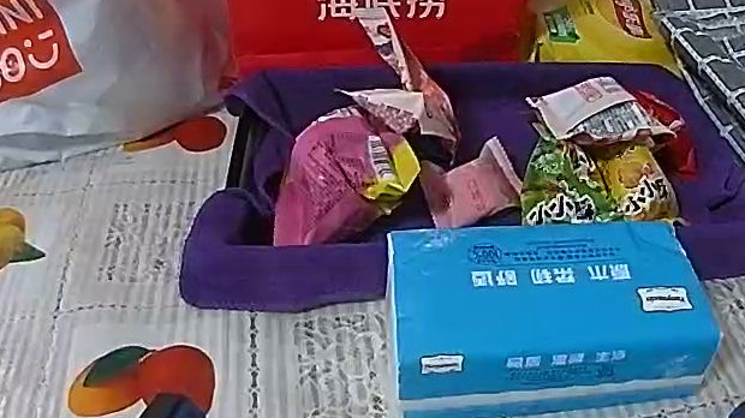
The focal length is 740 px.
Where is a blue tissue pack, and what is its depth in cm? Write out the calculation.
Position in the image: (510, 322)
Opposite edges: (391, 327), (713, 316)
Size in pixels = sqrt((713 - 391)^2 + (327 - 316)^2) = 322 px
Real size ≈ 15.4 cm
Depth = focal length * real size / size in pixels = 740 * 15.4 / 322 = 35.4 cm
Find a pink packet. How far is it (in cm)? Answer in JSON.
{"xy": [482, 186], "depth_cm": 46.4}
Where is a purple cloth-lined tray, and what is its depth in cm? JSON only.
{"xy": [228, 268], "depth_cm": 39.2}
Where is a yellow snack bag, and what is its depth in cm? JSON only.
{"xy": [589, 29], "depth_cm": 61.2}
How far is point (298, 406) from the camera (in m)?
0.358
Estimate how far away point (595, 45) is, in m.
0.603
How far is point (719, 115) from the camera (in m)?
0.567
